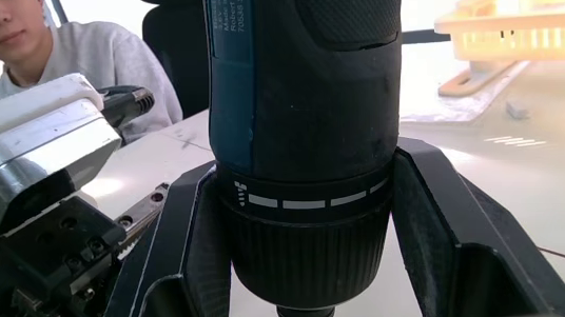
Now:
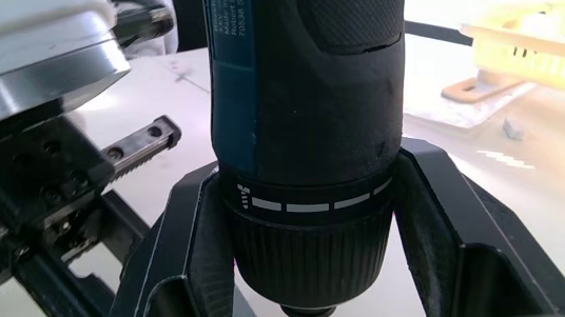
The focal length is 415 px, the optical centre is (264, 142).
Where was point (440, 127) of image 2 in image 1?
[442, 127]
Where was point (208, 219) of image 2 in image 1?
on the gripper
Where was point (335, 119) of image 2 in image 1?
moved
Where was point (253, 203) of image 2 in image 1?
on the gripper
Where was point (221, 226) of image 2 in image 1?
on the gripper
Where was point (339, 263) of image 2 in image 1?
on the gripper
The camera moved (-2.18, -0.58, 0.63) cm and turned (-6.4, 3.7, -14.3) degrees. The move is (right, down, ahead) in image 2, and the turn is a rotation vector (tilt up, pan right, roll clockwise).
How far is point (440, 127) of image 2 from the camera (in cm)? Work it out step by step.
In image 1: (442, 127)
Lens distortion: small
With the camera's turn undone = (442, 127) rotated by (6.4, -3.7, 14.3) degrees = (416, 122)
Parallax in x = 416 - 440 = -24 px
Pixels from centre = 416 - 264 = 152 px
Depth = (focal length · move right - pixels from centre · move ahead) / parallax = (415 · (-2.18) - 152 · 0.63) / (-24) = (-904.7 - 95.76) / (-24) = -1000.46 / (-24) = 41.7 cm
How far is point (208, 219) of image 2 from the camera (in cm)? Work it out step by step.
In image 1: it moves with the camera, so can't triangulate
Estimated depth ≈ 7.7 cm
